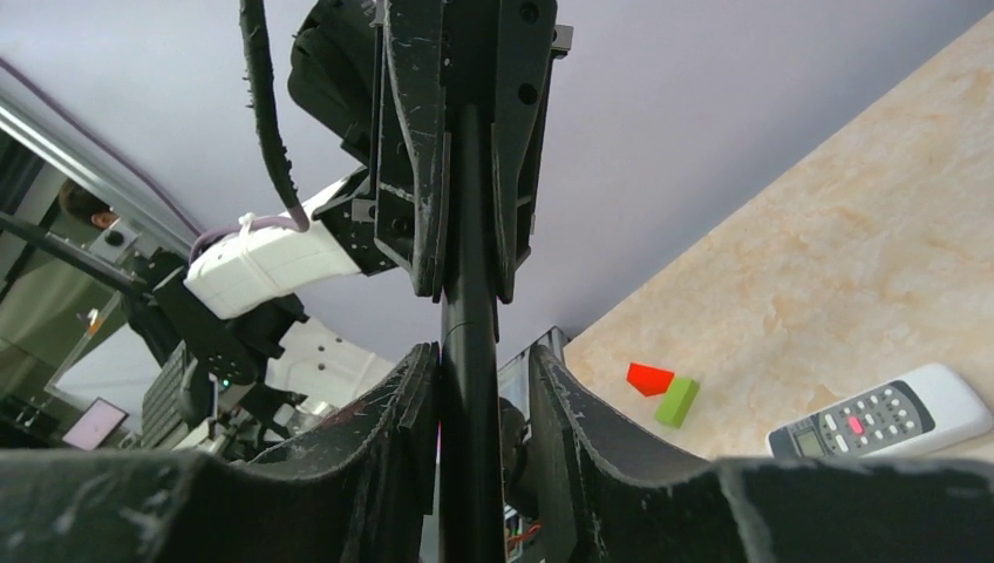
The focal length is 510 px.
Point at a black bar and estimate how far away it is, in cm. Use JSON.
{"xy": [470, 504], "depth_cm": 10.9}
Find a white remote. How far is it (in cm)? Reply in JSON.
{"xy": [919, 413], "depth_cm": 33.2}
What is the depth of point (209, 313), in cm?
44.0
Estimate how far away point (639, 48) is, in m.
0.633
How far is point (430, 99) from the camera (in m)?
0.171
